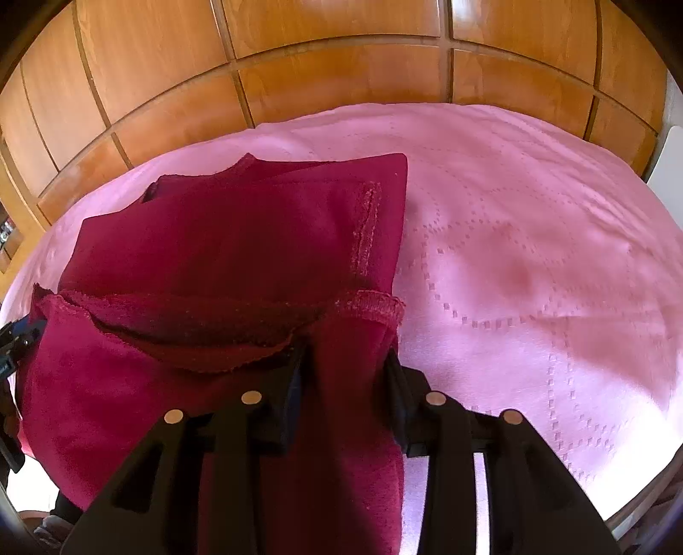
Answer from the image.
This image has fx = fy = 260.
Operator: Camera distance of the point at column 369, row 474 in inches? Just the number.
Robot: 3.0
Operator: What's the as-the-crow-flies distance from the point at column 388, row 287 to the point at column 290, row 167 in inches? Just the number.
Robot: 6.2
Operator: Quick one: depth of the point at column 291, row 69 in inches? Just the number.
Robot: 13.6
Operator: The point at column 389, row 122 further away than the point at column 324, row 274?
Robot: Yes
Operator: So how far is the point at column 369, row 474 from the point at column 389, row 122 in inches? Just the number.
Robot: 14.5
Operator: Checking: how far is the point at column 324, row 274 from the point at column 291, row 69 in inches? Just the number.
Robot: 17.3
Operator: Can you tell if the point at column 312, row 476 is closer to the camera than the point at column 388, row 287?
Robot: Yes
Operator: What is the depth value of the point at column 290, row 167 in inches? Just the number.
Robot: 8.7
